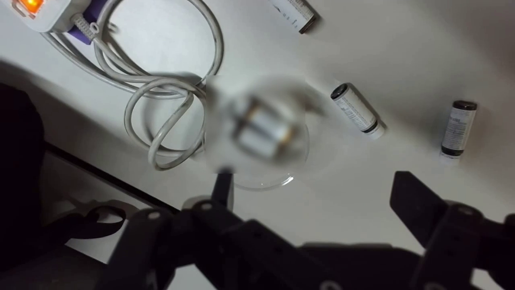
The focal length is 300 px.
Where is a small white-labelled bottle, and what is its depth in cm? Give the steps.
Position in the image: (344, 96)
Endpoints: (336, 87), (378, 138)
Span in pixels = √((378 − 336)² + (138 − 87)²) = 66 px
Actual span ≈ 8.2 cm
Depth = focal length × actual span / span in pixels = 300 × 8.2 / 66 = 37.3 cm
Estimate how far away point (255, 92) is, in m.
0.38
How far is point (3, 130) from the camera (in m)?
0.35
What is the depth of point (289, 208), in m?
0.44
